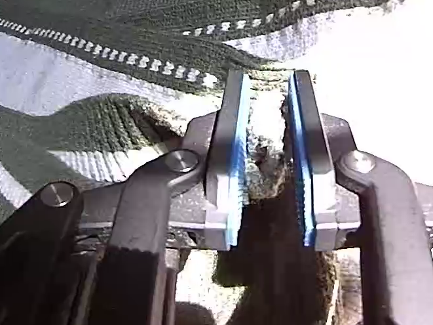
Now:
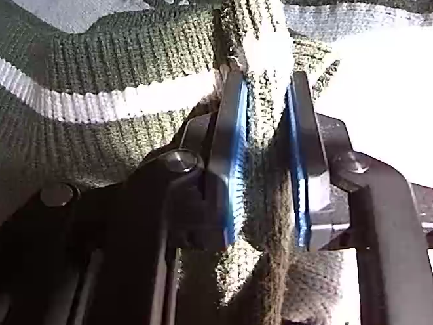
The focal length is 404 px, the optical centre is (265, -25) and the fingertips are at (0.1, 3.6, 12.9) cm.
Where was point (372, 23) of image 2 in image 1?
[335, 29]
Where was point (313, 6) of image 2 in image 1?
[277, 31]
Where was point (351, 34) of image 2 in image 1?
[318, 45]
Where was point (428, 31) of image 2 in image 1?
[390, 19]
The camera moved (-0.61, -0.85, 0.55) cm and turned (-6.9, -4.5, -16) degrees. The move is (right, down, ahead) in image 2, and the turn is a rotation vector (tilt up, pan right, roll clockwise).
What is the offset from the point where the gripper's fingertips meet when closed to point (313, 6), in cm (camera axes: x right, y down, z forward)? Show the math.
Match in image 1: (277, 31)
Lens distortion: small
Without the rotation = (277, 31) rotated by (6.9, 4.5, 16) degrees = (299, -12)
Parallax in y = -12 - 6 = -18 px
Pixels from centre = -12 - (-25) = 13 px
Depth = (focal length × move down - pixels from centre × move ahead) / parallax = (404 × (-0.85) - 13 × 0.55) / (-18) = (-343.4 - 7.15) / (-18) = -350.55 / (-18) = 19.5 cm
Right of the camera = (x - centre x) × depth / focal length = (313 - 265) × 19.5 / 404 = 2.3 cm
Down from the camera = (y - centre y) × depth / focal length = (6 - (-25)) × 19.5 / 404 = 1.5 cm
From the fingertips = (right, down, depth) - fingertips = (2.3, 1.5, 19.5) - (0.1, 3.6, 12.9) = (2.2, -2.1, 6.6) cm
Is that point where the fingertips would close? no
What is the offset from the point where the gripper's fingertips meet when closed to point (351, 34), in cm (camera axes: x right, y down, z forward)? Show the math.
Match in image 1: (318, 45)
Lens distortion: small
Without the rotation = (318, 45) rotated by (6.9, 4.5, 16) degrees = (335, 13)
Parallax in y = 13 - 34 = -21 px
Pixels from centre = 13 - (-25) = 38 px
Depth = (focal length × move down - pixels from centre × move ahead) / parallax = (404 × (-0.85) - 38 × 0.55) / (-21) = (-343.4 - 20.9) / (-21) = -364.3 / (-21) = 17.3 cm
Right of the camera = (x - centre x) × depth / focal length = (351 - 265) × 17.3 / 404 = 3.7 cm
Down from the camera = (y - centre y) × depth / focal length = (34 - (-25)) × 17.3 / 404 = 2.5 cm
From the fingertips = (right, down, depth) - fingertips = (3.7, 2.5, 17.3) - (0.1, 3.6, 12.9) = (3.6, -1.1, 4.4) cm
Is that point where the fingertips would close? no
